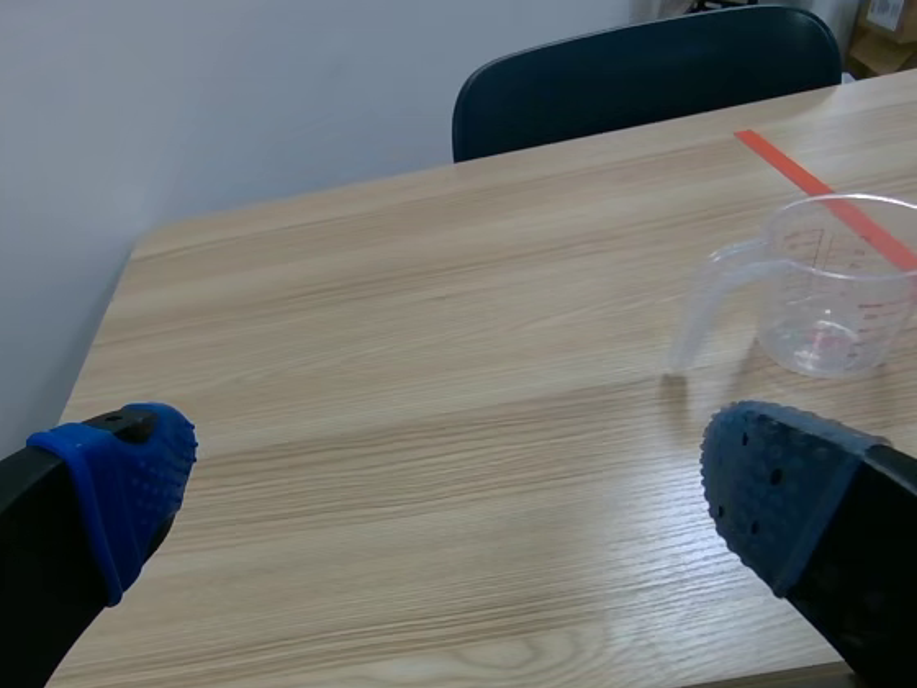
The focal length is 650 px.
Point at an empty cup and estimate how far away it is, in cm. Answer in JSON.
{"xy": [829, 285], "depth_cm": 34.8}
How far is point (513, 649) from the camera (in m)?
0.315
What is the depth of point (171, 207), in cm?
73.5
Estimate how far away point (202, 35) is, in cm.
71.8
